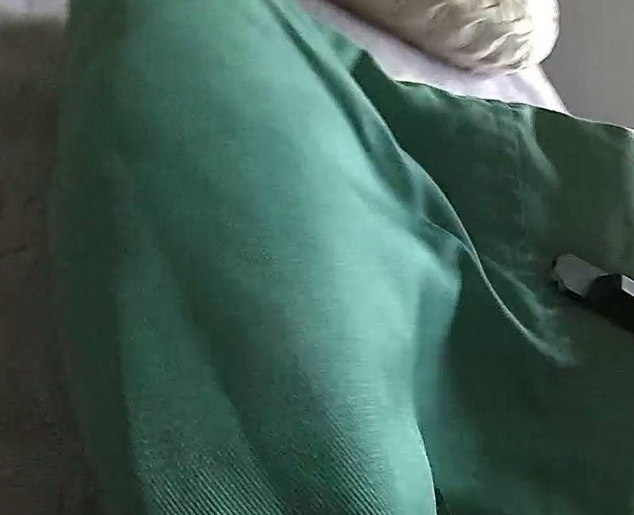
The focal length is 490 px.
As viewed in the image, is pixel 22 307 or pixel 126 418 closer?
pixel 126 418

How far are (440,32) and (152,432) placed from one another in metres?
0.423

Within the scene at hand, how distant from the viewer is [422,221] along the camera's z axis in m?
0.149

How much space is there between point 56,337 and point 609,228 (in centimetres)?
21.4

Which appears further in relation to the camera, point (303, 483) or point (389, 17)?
point (389, 17)

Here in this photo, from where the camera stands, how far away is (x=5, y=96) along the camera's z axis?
0.177 meters

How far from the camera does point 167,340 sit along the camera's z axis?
0.079m

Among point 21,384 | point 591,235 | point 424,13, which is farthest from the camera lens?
point 424,13

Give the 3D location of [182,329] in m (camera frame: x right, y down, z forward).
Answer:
(-0.023, 0.012, 0.081)

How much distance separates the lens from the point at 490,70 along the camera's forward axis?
462 mm

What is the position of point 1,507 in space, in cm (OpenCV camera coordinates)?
(-9.7, 6.8, 11.1)

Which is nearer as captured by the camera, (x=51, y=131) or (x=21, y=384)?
(x=21, y=384)

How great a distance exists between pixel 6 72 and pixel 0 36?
29mm

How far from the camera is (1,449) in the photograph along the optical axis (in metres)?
0.120

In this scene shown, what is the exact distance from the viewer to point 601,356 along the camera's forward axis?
0.147 m

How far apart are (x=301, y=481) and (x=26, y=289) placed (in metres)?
0.128

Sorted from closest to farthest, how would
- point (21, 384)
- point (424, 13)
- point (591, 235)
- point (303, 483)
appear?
point (303, 483) < point (21, 384) < point (591, 235) < point (424, 13)

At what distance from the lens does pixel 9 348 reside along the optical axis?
0.136 metres

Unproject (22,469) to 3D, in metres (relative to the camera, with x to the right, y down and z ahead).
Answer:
(-0.092, 0.059, 0.121)

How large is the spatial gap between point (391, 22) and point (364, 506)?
0.416 metres

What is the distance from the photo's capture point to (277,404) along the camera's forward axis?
0.251ft

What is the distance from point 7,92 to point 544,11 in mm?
482

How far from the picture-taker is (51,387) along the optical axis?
13.8cm
